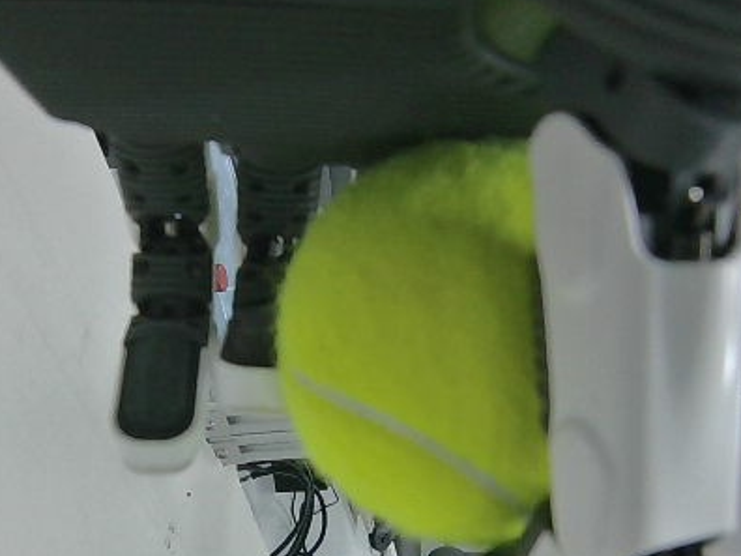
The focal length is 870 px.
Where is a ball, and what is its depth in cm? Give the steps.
Location: (408, 300)
Edges: (401, 154), (419, 535)
Size in pixels = √((419 − 401)² + (535 − 154)²) = 381 px
True size ≈ 5.1 cm
Depth = focal length × true size ÷ size in pixels = 870 × 5.1 ÷ 381 = 11.6 cm
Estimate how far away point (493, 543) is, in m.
0.12
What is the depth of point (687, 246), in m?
0.08
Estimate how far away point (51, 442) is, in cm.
49.5
